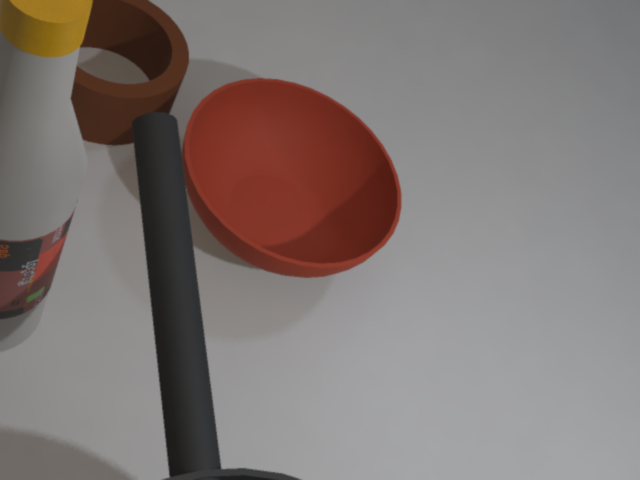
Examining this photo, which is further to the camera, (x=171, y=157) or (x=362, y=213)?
(x=362, y=213)

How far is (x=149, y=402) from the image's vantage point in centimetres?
47.2

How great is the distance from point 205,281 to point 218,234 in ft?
0.136

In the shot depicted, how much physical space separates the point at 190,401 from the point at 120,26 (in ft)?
1.081

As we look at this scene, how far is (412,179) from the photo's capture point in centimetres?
65.8

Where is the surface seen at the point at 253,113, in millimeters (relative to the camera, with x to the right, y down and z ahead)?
(-47, -89, 586)

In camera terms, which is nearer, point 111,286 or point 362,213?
point 111,286

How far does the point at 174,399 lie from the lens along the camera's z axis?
0.352 m

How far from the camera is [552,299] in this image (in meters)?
0.648

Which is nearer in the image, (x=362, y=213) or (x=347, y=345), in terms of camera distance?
(x=347, y=345)

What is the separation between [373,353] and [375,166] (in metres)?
0.132

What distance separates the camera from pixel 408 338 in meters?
0.571

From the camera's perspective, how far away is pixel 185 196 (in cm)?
39.0

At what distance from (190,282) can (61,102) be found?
3.81 inches

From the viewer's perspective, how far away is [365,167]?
594 mm

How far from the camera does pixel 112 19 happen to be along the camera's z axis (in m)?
0.579

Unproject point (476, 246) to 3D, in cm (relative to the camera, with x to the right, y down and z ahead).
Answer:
(12.1, 0.5, 64.6)
